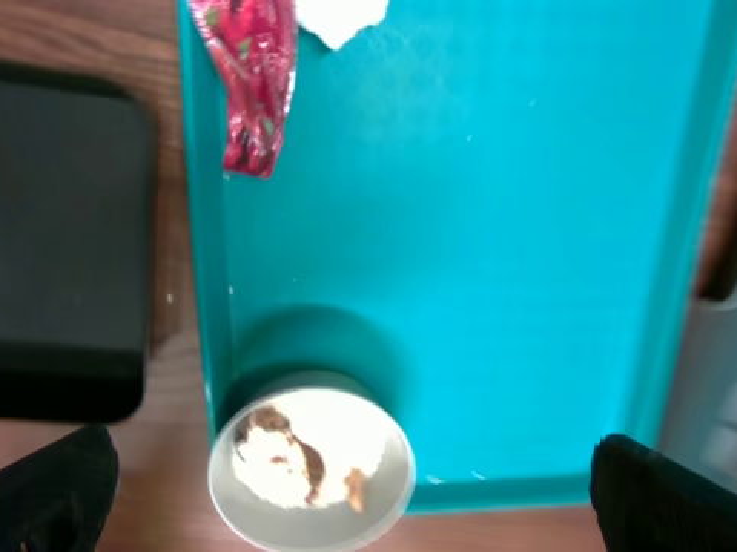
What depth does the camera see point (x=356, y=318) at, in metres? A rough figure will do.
0.32
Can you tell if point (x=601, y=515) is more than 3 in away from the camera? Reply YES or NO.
YES
